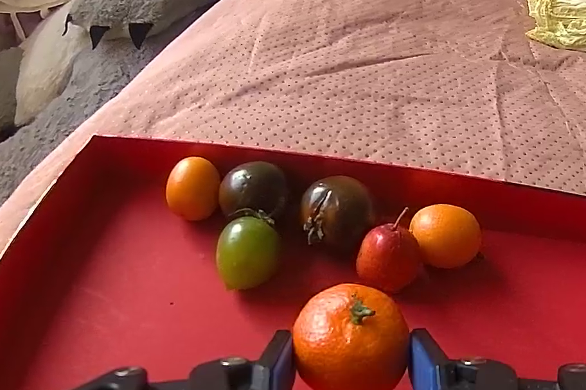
The red tray at pixel (103, 283) should sit in the middle of the final image. Adding canvas is not allowed, only trimming: which side, right or left?

Right

Printed on a clear overhead transparency and flipped over, which side of the small red fruit at pixel (389, 262) would the green tomato at pixel (250, 245) show up on, right or left?

Right

If a robot mixed up left and right and fetched what it thought was the left one of the small red fruit at pixel (389, 262) and the green tomato at pixel (250, 245) in this image, which would it bring, the green tomato at pixel (250, 245) or the small red fruit at pixel (389, 262)?

The small red fruit

Would the red tray at pixel (103, 283) get closer to the centre if the camera's view shifted right?

No

